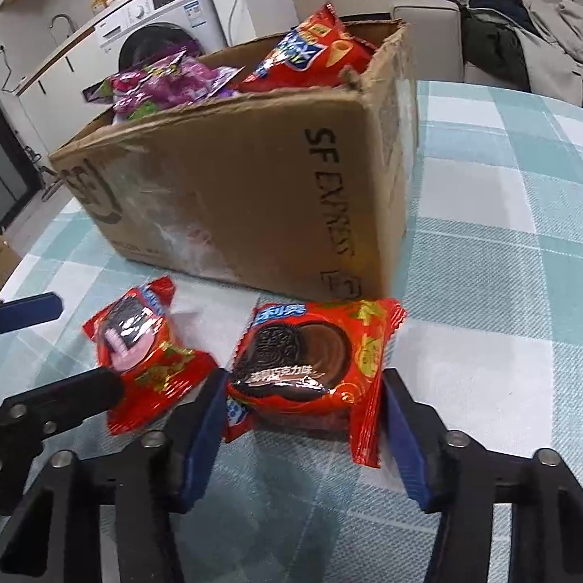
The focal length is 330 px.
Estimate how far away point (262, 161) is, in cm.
10.9
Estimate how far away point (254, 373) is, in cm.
11.9
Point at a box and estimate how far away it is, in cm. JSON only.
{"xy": [281, 190], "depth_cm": 11.8}
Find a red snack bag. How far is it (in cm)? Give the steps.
Position in the image: (308, 364)
Opposite edges: (234, 356), (380, 382)
Apparent span = sqrt((380 - 234)^2 + (382 - 356)^2) = 148 px
Real span ≈ 5.7 cm
Distance from the camera = focal length * real span / apparent span = 330 * 5.7 / 148 = 12.7 cm
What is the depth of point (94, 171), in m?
0.16
